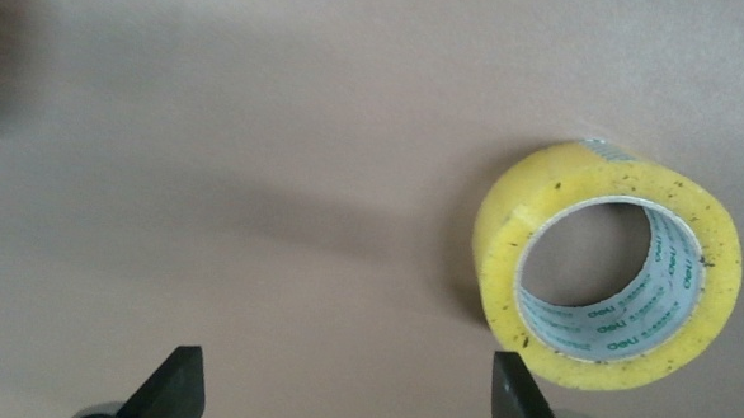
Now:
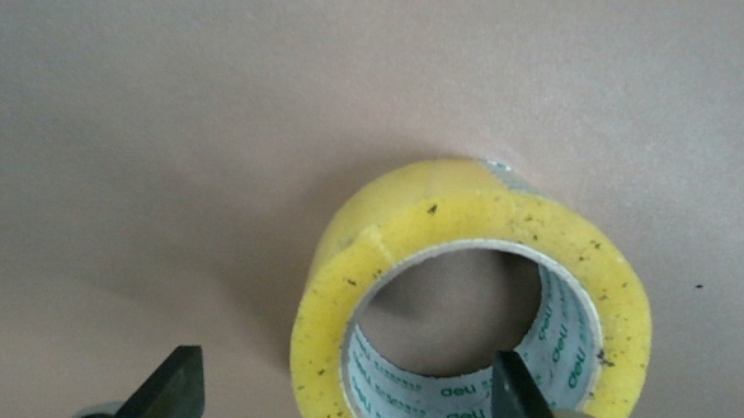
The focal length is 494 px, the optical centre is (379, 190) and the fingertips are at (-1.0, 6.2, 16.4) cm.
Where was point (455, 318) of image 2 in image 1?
[588, 258]
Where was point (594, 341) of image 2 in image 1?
[695, 250]
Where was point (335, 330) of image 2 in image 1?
[509, 278]
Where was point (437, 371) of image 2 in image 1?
[582, 301]
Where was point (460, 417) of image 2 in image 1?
[607, 328]
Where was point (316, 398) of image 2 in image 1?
[505, 325]
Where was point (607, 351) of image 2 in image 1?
[706, 256]
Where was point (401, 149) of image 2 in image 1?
[520, 146]
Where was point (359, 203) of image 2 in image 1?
[501, 191]
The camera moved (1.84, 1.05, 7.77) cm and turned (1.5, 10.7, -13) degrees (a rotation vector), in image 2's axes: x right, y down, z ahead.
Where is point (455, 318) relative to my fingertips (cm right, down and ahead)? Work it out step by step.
In image 1: (588, 258)
Lens distortion: small
With the camera's turn undone = (588, 258) rotated by (-1.5, -10.7, 13) degrees = (467, 300)
Parallax in y = 300 - 318 = -18 px
Pixels from centre = 300 - 190 = 110 px
Depth = (focal length * move down - pixels from centre * move ahead) / parallax = (494 * 1.05 - 110 * 7.77) / (-18) = (518.7 - 854.7) / (-18) = -336 / (-18) = 18.7 cm
Right of the camera = (x - centre x) * depth / focal length = (455 - 379) * 18.7 / 494 = 2.9 cm
Down from the camera = (y - centre y) * depth / focal length = (318 - 190) * 18.7 / 494 = 4.8 cm
From the fingertips = (right, down, depth) - fingertips = (2.9, 4.8, 18.7) - (-1.0, 6.2, 16.4) = (3.9, -1.4, 2.3) cm
Would closing now pinch that exact spot? no
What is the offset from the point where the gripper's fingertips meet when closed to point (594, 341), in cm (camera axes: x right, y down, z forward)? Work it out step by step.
In image 1: (695, 250)
Lens distortion: small
With the camera's turn undone = (695, 250) rotated by (-1.5, -10.7, 13) degrees = (559, 311)
Parallax in x = 559 - 594 = -35 px
Pixels from centre = 559 - 379 = 180 px
Depth = (focal length * move right - pixels from centre * move ahead) / parallax = (494 * 1.84 - 180 * 7.77) / (-35) = (908.96 - 1398.6) / (-35) = -489.64 / (-35) = 14.0 cm
Right of the camera = (x - centre x) * depth / focal length = (594 - 379) * 14.0 / 494 = 6.1 cm
Down from the camera = (y - centre y) * depth / focal length = (341 - 190) * 14.0 / 494 = 4.3 cm
From the fingertips = (right, down, depth) - fingertips = (6.1, 4.3, 14.0) - (-1.0, 6.2, 16.4) = (7.1, -1.9, -2.4) cm
Would closing now pinch that exact spot? no
